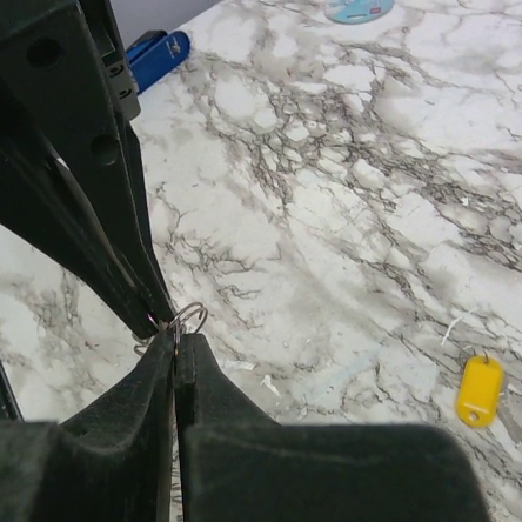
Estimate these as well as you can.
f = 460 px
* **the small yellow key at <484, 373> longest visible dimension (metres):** 0.048
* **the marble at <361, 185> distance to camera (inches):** 16.3
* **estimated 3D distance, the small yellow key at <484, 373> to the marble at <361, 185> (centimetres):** 19.0
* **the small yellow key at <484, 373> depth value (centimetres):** 30.0
